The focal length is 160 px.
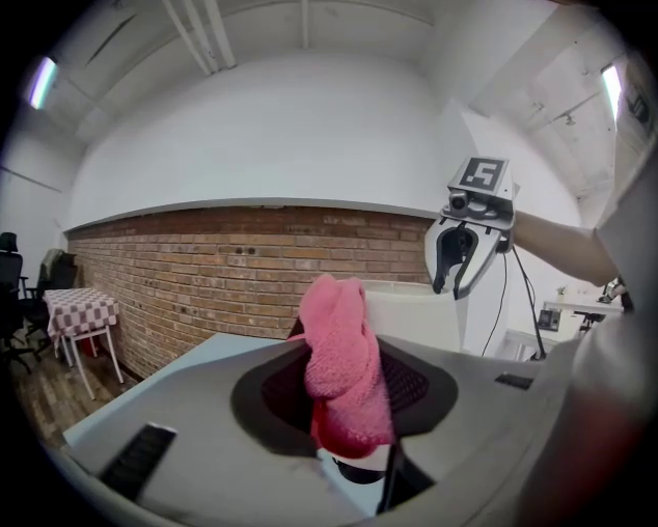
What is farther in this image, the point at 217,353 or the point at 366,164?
the point at 366,164

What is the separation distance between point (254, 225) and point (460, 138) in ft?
3.89

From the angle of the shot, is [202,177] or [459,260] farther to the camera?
[202,177]

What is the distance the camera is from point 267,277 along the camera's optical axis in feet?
2.43

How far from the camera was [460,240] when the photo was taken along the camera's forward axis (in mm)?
184

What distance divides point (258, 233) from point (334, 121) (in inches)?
27.69

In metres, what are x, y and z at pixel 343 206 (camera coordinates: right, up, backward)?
(0.064, 0.263, -0.696)

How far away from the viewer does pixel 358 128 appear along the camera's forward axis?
64.2 centimetres

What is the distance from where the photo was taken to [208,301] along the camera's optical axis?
0.72 meters

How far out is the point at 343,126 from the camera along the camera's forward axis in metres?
0.64

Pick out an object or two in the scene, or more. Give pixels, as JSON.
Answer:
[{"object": "cloth", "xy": [338, 352]}]

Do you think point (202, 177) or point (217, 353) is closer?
point (217, 353)

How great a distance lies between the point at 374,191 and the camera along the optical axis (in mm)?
638

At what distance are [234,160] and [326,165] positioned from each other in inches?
17.94

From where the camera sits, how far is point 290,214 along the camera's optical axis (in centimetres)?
75.3

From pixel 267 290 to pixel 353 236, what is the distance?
50.6 cm

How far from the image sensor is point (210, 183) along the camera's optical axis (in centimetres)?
60.4

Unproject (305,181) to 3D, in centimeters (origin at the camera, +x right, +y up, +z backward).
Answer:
(-10.3, 35.7, -62.5)
